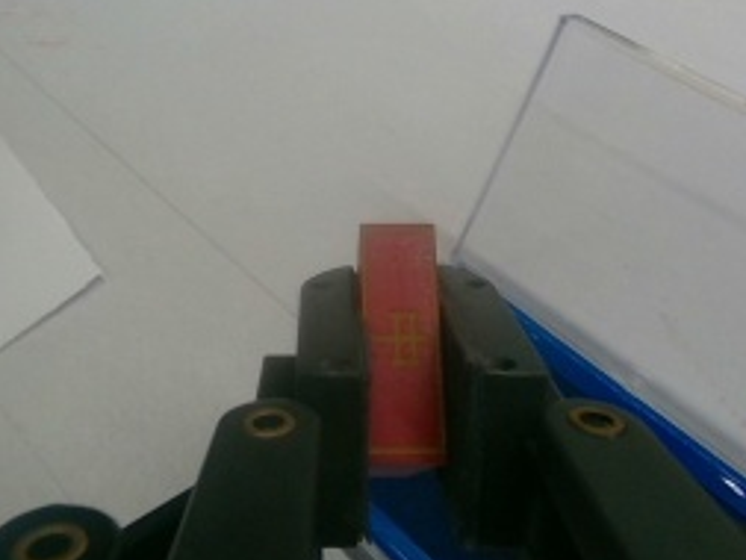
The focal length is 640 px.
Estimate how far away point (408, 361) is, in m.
0.090
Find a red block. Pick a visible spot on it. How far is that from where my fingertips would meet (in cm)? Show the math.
Where the fingertips would meet: pixel (385, 322), depth ≈ 11.2 cm
Red block: pixel (399, 337), depth ≈ 9.1 cm
Ahead = object depth - fingertip depth = 9.1 - 11.2 = -2.1 cm
Right of the fingertips ≈ 0.0 cm
Down from the fingertips ≈ 0.1 cm
Distance = sqrt(ahead^2 + right^2 + down^2) = sqrt((-2.1)^2 + 0.0^2 + 0.1^2) = 2.1 cm
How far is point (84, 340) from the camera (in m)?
0.223
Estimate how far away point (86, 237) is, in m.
0.246
